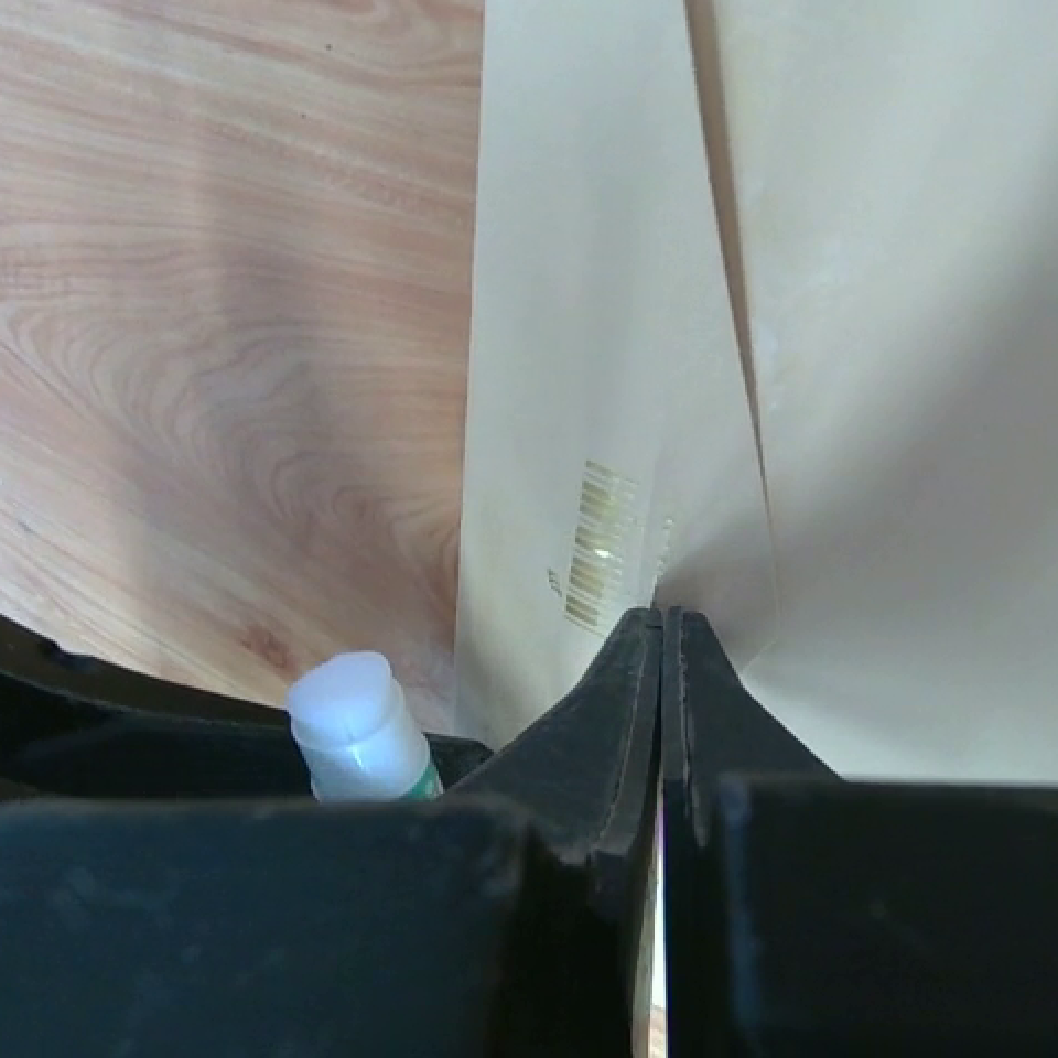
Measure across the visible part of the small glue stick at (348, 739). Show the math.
Physical span ≈ 1.7 cm
Edge pixels: (304, 756), (410, 717)
Span in pixels = √((410 − 304)² + (756 − 717)²) = 113 px
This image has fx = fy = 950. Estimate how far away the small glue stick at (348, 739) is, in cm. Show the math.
Distance = focal length × physical span / span in pixels = 950 × 1.7 / 113 = 14.3 cm
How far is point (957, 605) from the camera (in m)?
0.128
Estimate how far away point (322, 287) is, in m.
0.158
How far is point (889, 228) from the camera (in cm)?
11.0
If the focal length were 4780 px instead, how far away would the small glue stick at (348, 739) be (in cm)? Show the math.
Distance = focal length × physical span / span in pixels = 4780 × 1.7 / 113 = 71.9 cm
